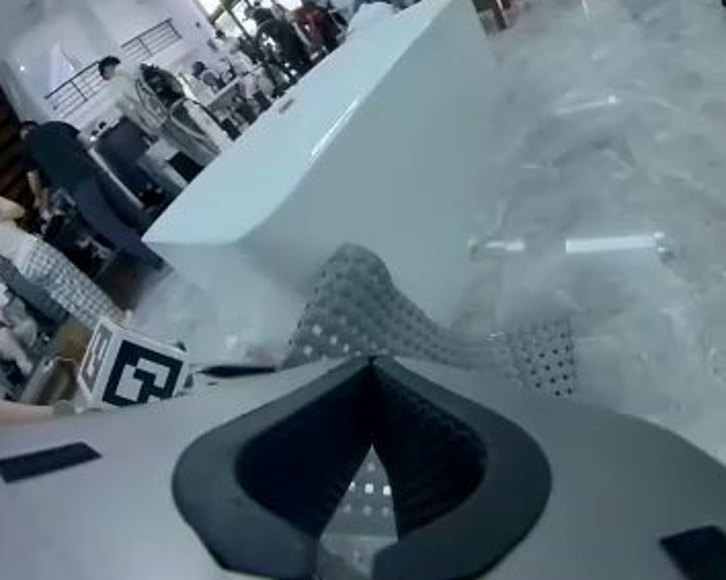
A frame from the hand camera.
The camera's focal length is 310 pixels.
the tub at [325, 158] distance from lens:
43.8 centimetres
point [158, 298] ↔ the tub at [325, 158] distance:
219.4 centimetres
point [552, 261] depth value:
71.9 centimetres
